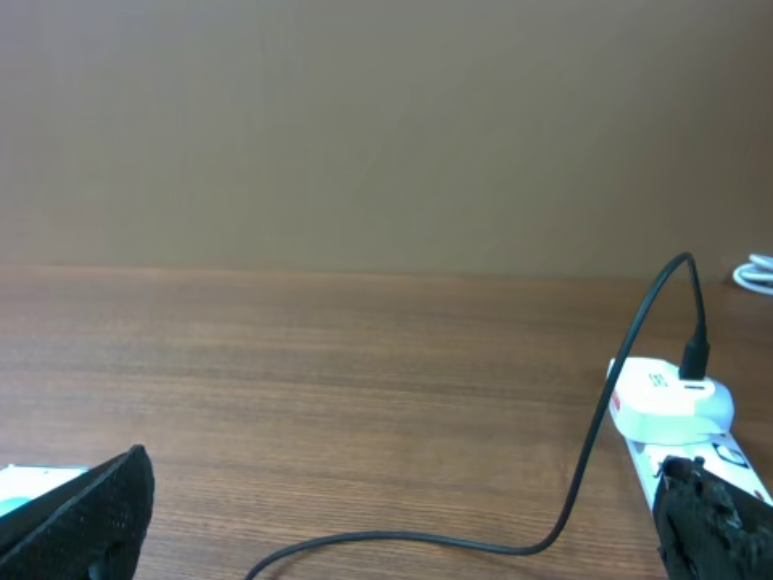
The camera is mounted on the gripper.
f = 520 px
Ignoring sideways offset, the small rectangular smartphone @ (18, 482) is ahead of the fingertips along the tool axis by 18.2 cm.
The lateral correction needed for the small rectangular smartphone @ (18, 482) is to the left.
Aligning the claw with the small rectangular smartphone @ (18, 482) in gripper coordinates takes 25.5 cm left and 18.6 cm down.
